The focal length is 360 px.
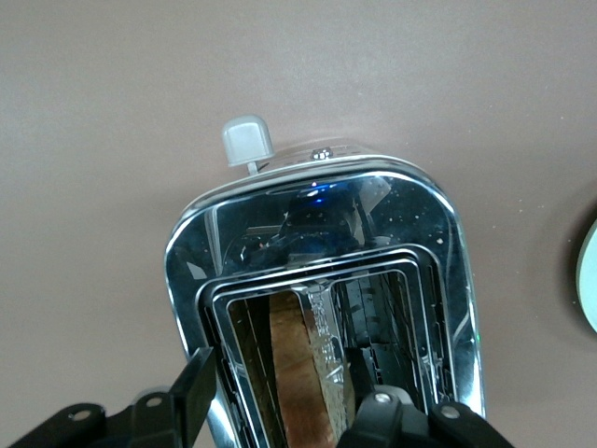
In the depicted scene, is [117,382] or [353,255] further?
[117,382]

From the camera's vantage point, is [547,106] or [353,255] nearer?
[353,255]

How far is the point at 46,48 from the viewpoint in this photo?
1.062 ft

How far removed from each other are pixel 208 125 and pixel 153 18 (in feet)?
0.330

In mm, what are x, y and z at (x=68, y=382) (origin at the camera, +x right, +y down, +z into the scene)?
(-272, 180, 418)

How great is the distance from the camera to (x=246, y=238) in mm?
168

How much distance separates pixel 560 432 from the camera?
15.99 inches

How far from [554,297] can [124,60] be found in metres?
0.474

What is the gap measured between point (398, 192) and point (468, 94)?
0.711ft

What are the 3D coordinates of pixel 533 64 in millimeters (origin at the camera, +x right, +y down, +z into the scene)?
(200, -141, 310)

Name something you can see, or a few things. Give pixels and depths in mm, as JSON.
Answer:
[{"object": "toast", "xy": [304, 372], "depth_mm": 156}]

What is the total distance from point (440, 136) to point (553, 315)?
0.730ft

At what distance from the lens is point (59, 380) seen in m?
0.418

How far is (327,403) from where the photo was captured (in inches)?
5.87

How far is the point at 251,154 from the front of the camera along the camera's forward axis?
0.679 feet

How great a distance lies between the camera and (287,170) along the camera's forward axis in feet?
0.550

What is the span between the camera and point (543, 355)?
0.382m

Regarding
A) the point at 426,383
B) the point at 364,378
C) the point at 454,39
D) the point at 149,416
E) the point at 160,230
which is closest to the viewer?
the point at 149,416
